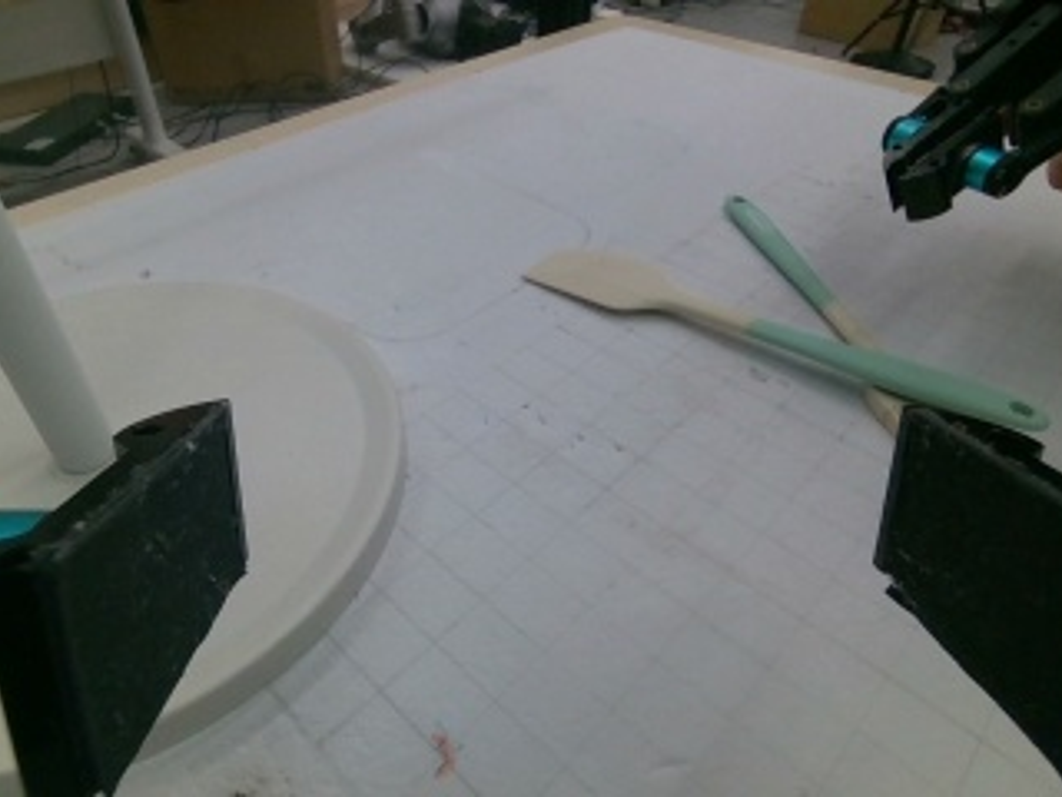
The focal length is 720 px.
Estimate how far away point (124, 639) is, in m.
0.068
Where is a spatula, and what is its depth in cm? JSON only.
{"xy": [602, 277], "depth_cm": 33.7}
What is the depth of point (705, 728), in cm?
18.2
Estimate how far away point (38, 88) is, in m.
2.105
